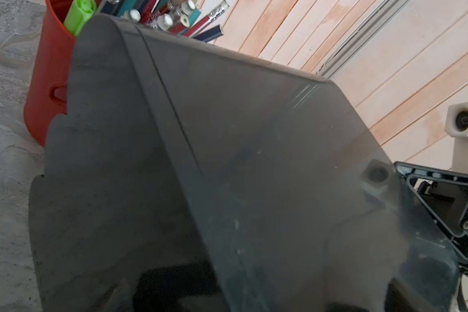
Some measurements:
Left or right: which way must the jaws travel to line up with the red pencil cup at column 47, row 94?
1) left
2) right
1
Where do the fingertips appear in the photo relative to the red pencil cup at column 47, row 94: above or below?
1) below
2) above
1
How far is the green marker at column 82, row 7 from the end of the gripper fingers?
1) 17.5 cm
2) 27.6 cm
1
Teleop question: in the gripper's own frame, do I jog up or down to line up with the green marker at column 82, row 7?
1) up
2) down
1
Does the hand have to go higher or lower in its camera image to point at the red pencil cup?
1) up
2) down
1
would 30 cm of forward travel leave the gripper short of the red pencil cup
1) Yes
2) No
2
